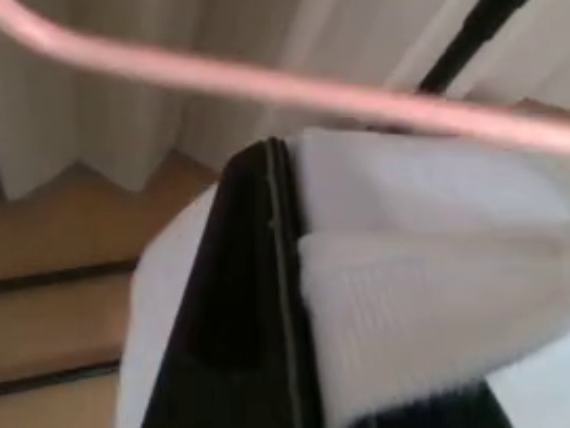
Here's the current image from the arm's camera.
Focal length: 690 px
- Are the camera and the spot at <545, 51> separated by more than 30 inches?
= yes
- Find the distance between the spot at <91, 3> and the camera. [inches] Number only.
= 33.1
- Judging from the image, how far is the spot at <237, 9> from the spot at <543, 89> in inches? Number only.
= 28.5
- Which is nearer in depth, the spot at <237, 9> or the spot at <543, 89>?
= spot at <237, 9>
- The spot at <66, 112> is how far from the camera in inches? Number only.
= 41.5
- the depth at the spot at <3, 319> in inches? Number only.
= 43.4
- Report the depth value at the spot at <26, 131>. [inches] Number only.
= 39.7
